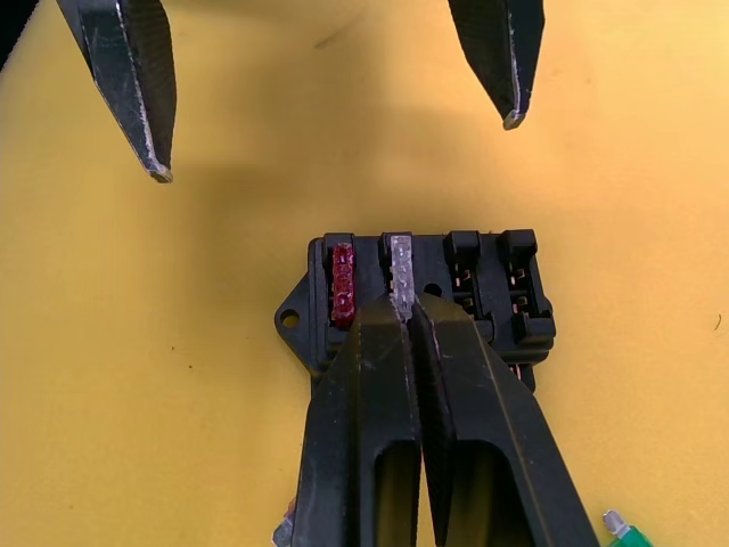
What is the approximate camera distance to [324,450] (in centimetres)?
6.0

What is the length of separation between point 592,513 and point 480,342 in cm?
7.9

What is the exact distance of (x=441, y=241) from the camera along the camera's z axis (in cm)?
12.3

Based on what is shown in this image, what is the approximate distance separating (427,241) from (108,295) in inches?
3.68

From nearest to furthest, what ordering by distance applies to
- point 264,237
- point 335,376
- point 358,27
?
1. point 335,376
2. point 264,237
3. point 358,27

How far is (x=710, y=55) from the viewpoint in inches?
7.51

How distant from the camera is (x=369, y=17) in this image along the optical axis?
7.17 inches

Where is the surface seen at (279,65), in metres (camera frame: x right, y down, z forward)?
(-0.033, -0.077, 0.168)

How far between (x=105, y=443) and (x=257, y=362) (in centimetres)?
4.3

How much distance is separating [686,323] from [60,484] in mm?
185

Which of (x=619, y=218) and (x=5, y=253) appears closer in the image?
(x=5, y=253)

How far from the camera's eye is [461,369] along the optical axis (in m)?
0.069

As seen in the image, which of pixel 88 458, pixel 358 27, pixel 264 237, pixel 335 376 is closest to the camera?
pixel 335 376

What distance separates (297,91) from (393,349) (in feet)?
0.411

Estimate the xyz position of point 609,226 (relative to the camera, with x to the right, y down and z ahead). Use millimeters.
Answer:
(84, -15, 153)

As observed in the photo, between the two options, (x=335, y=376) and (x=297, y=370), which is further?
(x=297, y=370)

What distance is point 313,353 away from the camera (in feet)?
0.399

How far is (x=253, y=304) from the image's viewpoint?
5.17 inches

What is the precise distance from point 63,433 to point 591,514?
14.0 centimetres

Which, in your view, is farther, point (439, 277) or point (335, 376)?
point (439, 277)

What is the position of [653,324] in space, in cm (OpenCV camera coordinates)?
(9.0, 1.7, 14.0)

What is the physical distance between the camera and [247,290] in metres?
0.133

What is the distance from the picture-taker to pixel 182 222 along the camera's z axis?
0.457ft
